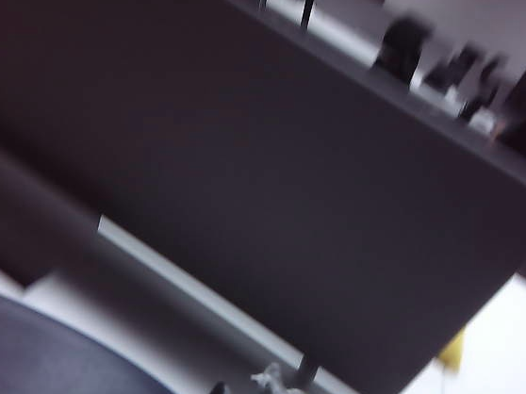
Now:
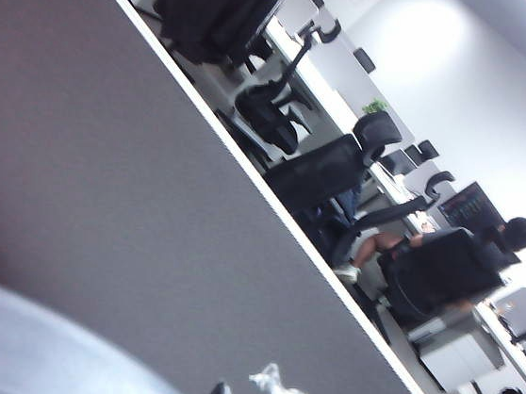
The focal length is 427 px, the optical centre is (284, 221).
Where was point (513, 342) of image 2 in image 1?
out of view
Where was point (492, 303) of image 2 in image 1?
out of view
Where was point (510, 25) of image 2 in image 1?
out of view
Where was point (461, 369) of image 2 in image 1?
out of view
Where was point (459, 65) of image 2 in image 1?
out of view
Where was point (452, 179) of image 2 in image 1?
[503, 64]
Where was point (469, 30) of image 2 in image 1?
out of view
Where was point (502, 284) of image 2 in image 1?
out of view
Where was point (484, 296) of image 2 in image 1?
out of view
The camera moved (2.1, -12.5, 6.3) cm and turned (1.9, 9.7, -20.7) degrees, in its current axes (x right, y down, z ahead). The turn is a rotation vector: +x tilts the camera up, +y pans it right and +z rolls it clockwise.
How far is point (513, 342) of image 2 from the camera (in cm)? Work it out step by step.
Match in image 1: out of view, so can't triangulate
Estimated depth ≈ 367.2 cm
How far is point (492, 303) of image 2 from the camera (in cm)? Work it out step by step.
Match in image 1: out of view, so can't triangulate
Estimated depth ≈ 379.2 cm
